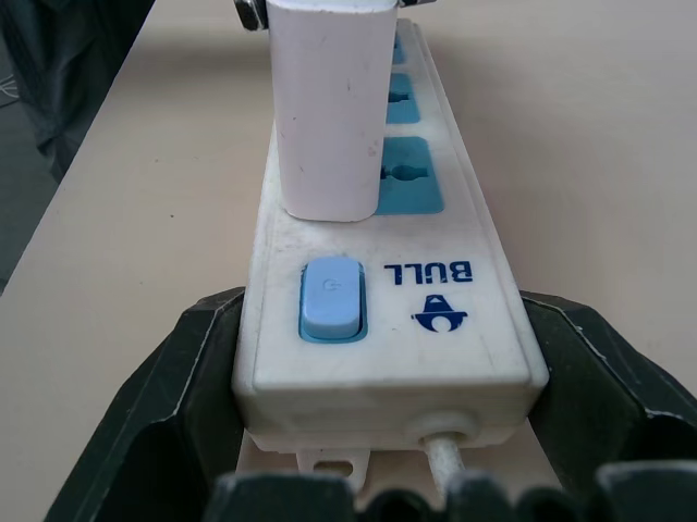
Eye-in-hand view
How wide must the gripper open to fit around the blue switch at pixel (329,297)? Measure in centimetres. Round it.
About 1 centimetre

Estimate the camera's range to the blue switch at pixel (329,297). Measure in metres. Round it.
About 0.08 metres

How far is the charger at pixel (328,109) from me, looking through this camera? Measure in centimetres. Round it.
About 8 centimetres

